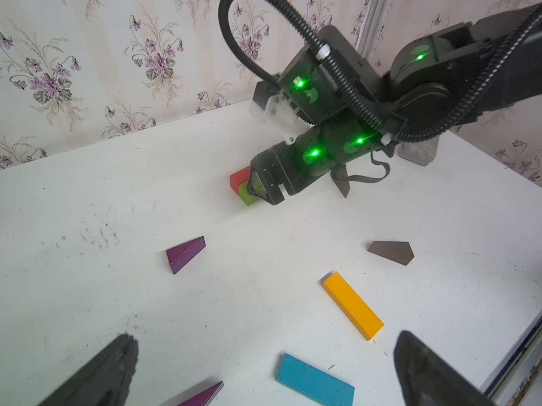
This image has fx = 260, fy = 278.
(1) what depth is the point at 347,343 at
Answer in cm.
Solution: approximately 36.0cm
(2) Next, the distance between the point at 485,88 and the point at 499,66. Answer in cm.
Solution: approximately 1.4cm
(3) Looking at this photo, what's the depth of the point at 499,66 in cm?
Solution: approximately 18.0cm
